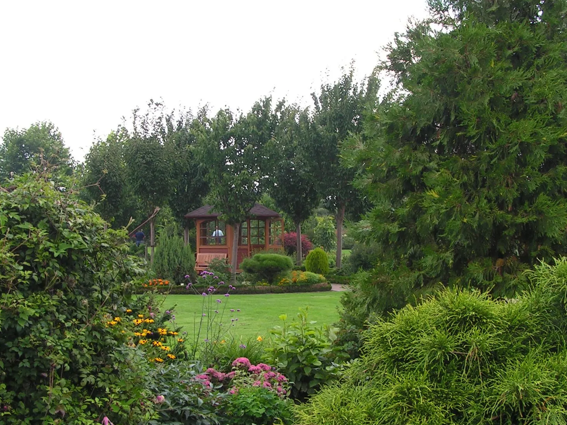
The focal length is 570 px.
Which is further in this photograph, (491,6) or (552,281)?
(491,6)

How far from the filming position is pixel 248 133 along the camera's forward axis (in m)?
23.2

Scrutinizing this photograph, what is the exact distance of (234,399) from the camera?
14.8 feet

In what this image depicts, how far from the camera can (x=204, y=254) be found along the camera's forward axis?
27.7m

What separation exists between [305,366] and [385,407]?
3048 millimetres

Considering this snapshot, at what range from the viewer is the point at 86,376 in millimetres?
2949

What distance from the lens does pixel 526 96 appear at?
13.8 feet

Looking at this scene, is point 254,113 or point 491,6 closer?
point 491,6

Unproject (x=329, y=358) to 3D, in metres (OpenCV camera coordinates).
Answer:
(0.43, 1.34, 5.38)

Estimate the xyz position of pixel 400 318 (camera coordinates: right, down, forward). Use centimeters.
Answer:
(51, 46, 250)

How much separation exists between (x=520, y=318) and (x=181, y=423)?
2744 mm

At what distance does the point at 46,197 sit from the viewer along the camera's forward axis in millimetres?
3059

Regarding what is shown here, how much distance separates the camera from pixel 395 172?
15.4 feet

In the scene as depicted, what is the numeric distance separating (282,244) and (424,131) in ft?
81.2

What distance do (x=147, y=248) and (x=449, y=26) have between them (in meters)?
26.3

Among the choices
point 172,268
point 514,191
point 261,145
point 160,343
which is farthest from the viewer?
point 261,145

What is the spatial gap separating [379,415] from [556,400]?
2.11 ft

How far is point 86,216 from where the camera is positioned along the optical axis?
10.4ft

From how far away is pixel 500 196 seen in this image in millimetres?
4106

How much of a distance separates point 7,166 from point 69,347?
43.8 m

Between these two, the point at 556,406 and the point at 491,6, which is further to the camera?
the point at 491,6

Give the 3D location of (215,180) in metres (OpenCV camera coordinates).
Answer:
(-2.77, -1.30, 23.43)

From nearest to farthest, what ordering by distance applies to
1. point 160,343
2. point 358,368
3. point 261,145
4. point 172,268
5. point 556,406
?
point 556,406 < point 358,368 < point 160,343 < point 172,268 < point 261,145
